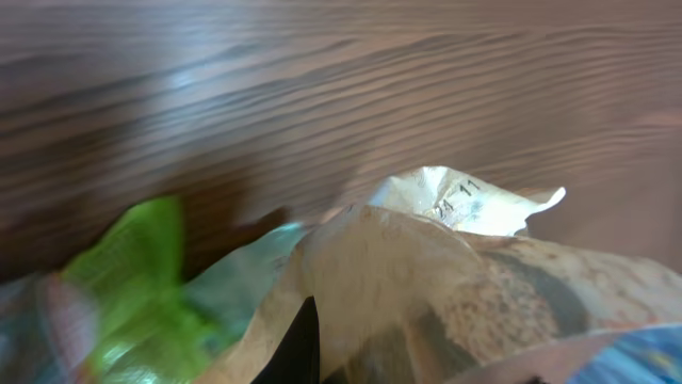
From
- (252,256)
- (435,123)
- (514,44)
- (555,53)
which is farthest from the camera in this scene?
(555,53)

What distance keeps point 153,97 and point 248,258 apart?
111mm

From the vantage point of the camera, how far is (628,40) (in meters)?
0.42

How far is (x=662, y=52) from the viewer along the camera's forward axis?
0.46 metres

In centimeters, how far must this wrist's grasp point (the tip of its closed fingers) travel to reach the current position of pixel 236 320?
14.7

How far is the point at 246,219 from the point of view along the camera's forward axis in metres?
0.24

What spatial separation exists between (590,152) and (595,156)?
1.5cm

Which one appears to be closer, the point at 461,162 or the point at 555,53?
the point at 461,162

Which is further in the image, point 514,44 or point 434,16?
point 514,44

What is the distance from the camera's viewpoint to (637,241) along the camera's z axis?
22.88 inches

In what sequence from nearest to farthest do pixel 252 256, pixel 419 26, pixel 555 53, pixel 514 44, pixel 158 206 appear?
pixel 158 206 < pixel 252 256 < pixel 419 26 < pixel 514 44 < pixel 555 53

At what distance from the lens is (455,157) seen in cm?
32.3

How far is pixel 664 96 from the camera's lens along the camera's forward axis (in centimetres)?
49.7

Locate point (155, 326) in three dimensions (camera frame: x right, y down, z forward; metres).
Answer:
(-0.109, 0.078, 0.201)

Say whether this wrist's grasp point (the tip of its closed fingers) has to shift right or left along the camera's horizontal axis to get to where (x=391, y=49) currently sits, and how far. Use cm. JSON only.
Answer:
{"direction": "right", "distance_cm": 3.9}

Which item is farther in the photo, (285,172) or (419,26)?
(419,26)

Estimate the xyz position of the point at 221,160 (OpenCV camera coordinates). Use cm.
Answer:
(-7.7, -2.1, 22.1)

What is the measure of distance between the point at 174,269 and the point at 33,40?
0.445 ft

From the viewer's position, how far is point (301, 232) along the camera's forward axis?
0.26m

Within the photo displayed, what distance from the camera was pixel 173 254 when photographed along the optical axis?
0.21 meters

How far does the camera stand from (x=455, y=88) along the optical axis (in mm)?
302

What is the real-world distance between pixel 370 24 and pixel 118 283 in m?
0.23

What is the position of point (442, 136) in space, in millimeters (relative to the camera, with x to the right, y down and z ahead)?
(90, -51, 308)

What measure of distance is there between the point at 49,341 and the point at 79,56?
0.14 metres

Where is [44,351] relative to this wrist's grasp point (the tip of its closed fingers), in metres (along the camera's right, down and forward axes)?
(-0.133, 0.037, 0.059)

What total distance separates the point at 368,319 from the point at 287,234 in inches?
6.76

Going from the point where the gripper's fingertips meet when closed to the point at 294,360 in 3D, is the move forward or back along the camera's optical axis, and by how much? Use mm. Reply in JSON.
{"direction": "back", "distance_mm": 34}
